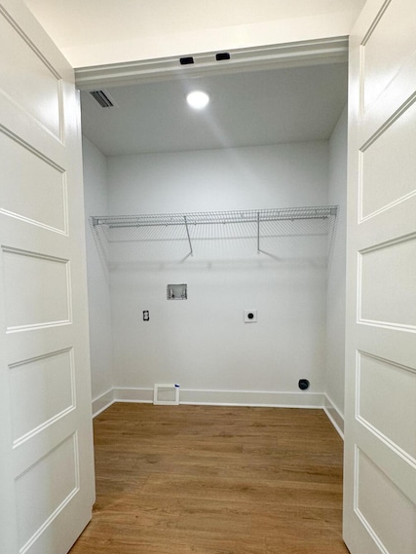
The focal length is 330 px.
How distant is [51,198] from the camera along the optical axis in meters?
1.31

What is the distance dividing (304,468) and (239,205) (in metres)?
2.26

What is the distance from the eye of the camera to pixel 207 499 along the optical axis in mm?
1554

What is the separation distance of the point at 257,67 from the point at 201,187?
5.67 ft

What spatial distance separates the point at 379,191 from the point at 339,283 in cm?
150

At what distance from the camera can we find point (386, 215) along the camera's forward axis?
107 centimetres

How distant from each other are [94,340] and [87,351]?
1.49 metres

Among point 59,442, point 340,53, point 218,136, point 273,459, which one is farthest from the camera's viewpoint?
point 218,136

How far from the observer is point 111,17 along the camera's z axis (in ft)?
5.19

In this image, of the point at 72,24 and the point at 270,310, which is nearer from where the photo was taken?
the point at 72,24

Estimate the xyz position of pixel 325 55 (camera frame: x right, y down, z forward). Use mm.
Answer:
(479, -881, 1474)

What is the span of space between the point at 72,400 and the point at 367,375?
1186 millimetres

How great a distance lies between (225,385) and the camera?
3084 millimetres

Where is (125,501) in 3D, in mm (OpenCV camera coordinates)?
(-431, 1176, 1534)

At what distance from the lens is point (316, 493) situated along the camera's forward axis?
1.61 m

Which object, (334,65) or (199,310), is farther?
(199,310)

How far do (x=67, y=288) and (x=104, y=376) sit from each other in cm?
194

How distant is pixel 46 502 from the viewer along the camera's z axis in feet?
3.52

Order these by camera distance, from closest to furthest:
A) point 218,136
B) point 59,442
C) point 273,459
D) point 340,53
point 59,442
point 340,53
point 273,459
point 218,136

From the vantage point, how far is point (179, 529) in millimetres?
1336

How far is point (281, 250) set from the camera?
309 centimetres

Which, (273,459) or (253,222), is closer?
(273,459)

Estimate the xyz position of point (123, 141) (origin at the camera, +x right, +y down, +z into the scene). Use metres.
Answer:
(-0.76, -1.16, 3.08)
